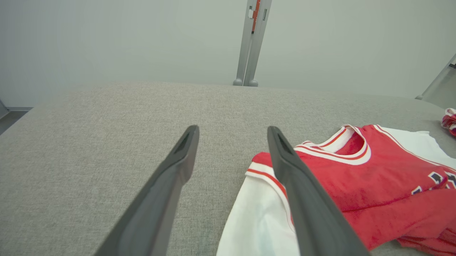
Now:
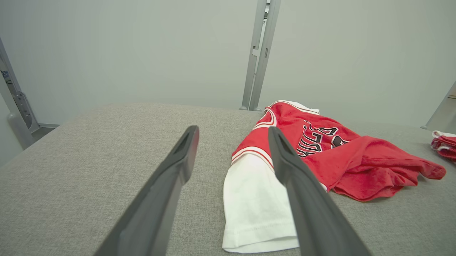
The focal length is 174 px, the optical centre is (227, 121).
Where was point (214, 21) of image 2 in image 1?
out of view
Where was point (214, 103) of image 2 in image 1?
[205, 76]
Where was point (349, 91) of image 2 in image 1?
[351, 60]
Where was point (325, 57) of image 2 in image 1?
[330, 20]
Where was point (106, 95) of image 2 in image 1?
[78, 70]
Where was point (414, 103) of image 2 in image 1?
[415, 72]
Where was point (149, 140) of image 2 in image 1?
[134, 135]
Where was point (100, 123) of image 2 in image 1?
[70, 114]
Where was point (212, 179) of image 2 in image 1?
[217, 184]
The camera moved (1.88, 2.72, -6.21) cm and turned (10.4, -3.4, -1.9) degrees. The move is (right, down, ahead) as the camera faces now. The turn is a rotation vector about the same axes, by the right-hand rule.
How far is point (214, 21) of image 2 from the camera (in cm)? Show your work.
In image 1: out of view, so can't triangulate
Depth by eye ≈ 64.3 cm
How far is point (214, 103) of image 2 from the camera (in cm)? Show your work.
In image 1: (205, 76)
Lens distortion: small
With the camera's turn undone = (205, 76) rotated by (-10.4, 3.4, 1.9) degrees = (217, 108)
Shift in y = 108 - 103 = 5 px, too small to triangulate
Depth by eye ≈ 80.1 cm
